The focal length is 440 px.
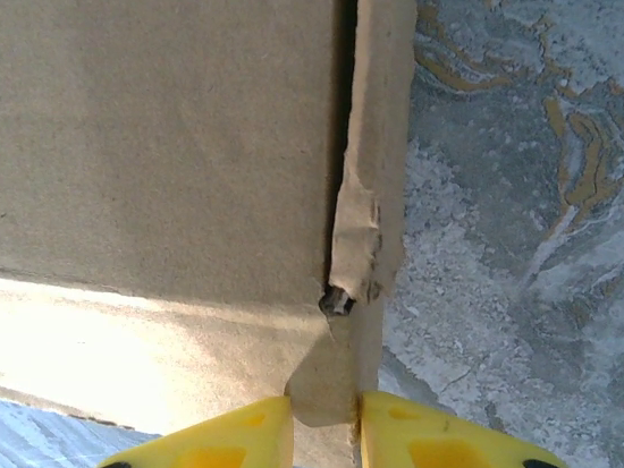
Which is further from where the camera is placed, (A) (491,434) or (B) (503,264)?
(B) (503,264)

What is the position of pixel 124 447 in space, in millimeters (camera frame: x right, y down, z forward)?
(-70, 79, 162)

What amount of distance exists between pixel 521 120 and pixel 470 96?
14mm

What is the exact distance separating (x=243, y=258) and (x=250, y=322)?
0.56 inches

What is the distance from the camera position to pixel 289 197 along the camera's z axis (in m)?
0.090

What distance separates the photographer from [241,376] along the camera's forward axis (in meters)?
0.103

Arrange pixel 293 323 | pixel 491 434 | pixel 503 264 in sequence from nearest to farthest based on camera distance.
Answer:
pixel 491 434 < pixel 293 323 < pixel 503 264

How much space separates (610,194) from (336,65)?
74mm

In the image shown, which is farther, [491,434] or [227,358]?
[227,358]

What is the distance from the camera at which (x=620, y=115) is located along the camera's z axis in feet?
0.336

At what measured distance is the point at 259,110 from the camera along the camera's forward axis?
0.299ft

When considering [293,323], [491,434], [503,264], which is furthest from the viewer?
[503,264]

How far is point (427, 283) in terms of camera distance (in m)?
0.121

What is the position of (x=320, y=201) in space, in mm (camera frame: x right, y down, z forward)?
(2, -6, 88)

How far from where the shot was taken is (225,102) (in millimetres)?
94

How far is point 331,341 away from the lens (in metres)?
0.091

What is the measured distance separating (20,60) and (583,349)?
160 mm

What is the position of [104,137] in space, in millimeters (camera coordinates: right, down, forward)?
(-49, -23, 107)

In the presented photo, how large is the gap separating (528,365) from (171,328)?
9.2cm

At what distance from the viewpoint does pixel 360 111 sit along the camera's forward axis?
0.077 meters

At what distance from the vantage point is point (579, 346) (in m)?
0.110

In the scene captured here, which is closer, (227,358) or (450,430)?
(450,430)

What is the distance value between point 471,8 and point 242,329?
0.316 ft
